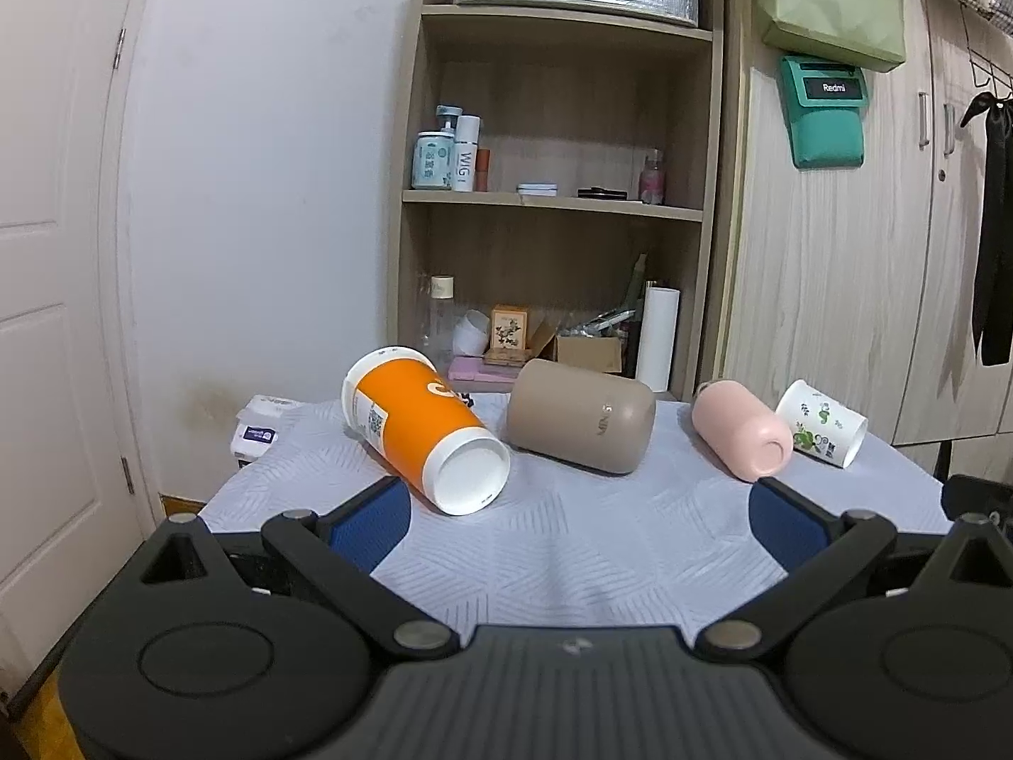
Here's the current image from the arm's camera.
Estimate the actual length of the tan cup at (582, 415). about 11.3 centimeters
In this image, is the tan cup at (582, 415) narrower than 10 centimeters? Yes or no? yes
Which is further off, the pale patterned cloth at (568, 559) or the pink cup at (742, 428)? the pink cup
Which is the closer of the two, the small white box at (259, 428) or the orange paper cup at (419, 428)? the orange paper cup
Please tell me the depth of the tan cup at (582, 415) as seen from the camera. about 39.1 centimeters
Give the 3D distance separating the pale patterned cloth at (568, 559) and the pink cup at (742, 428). about 18.7 centimeters
